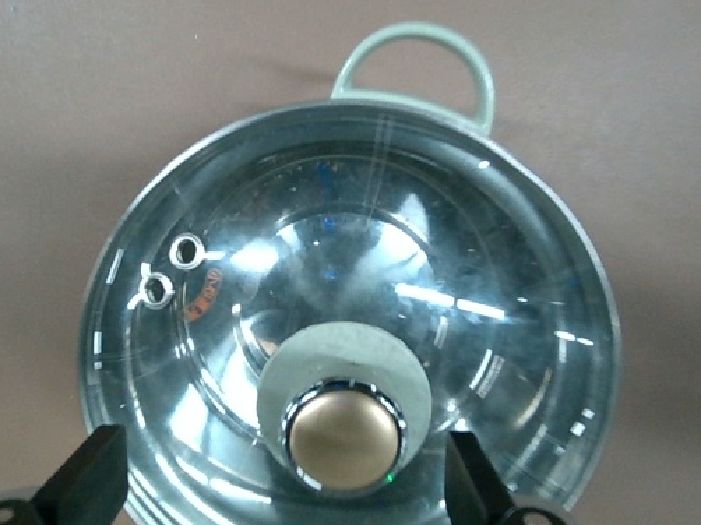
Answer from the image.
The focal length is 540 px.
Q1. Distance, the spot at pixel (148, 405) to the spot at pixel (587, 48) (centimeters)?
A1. Estimated: 33.3cm.

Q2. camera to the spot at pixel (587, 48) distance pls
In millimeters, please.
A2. Around 346mm.

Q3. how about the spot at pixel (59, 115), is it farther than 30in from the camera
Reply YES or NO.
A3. NO

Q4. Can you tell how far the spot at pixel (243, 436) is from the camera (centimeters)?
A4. I'd say 28.8cm.

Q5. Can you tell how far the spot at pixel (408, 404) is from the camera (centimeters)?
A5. That's 20.4cm.

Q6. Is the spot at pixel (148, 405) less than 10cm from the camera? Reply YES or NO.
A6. NO

